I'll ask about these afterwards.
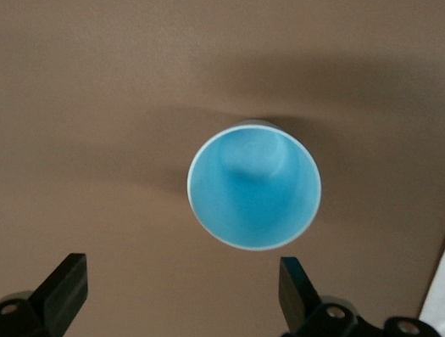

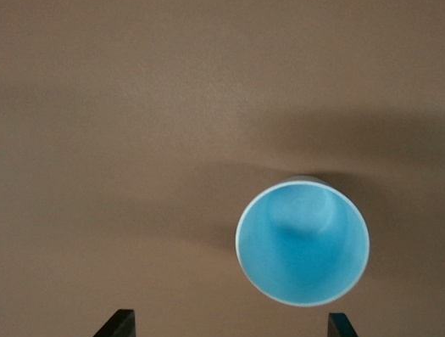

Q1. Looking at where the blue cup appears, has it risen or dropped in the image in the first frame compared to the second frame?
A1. risen

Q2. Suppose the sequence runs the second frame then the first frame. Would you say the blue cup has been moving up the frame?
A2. yes

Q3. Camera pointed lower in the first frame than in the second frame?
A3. yes

